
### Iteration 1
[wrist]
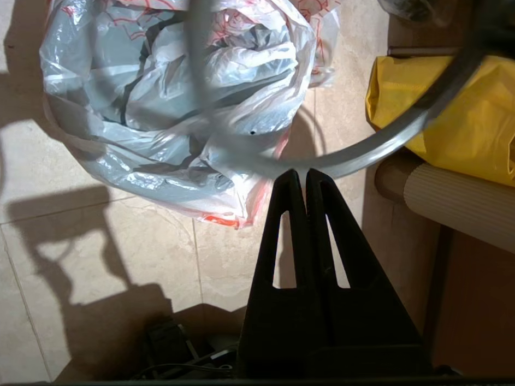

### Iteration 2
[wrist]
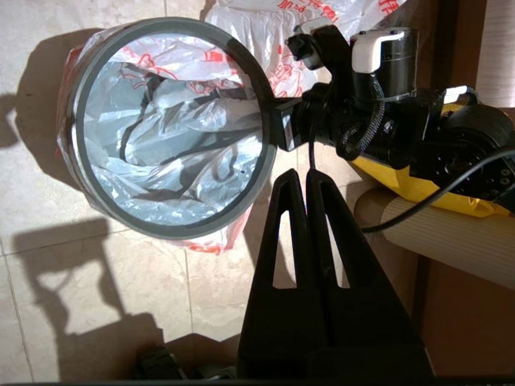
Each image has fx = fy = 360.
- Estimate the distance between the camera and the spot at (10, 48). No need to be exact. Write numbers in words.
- Five hundred sixty-seven millimetres
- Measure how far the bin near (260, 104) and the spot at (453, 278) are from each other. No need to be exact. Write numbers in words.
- One thousand twenty-one millimetres
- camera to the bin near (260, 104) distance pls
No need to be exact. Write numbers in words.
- Four hundred forty-one millimetres
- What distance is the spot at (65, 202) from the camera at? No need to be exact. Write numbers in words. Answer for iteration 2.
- Six hundred thirty-eight millimetres
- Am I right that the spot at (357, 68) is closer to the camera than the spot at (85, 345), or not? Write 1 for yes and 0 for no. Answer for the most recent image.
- 1
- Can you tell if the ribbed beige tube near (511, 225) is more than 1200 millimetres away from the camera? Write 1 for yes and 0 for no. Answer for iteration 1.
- 0
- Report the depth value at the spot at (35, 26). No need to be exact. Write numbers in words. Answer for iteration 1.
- Five hundred twenty-six millimetres
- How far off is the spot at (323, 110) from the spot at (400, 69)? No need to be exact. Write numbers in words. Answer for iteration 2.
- Eighty-four millimetres
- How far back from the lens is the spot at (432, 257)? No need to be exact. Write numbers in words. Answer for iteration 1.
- One thousand two hundred six millimetres
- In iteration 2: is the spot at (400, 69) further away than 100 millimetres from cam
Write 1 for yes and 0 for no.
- 1
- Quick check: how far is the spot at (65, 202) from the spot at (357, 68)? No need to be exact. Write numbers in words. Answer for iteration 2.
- Five hundred sixty-seven millimetres
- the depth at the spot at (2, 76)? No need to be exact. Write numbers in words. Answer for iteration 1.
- Five hundred twenty-two millimetres
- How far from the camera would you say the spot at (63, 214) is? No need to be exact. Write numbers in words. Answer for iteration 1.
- Six hundred eight millimetres
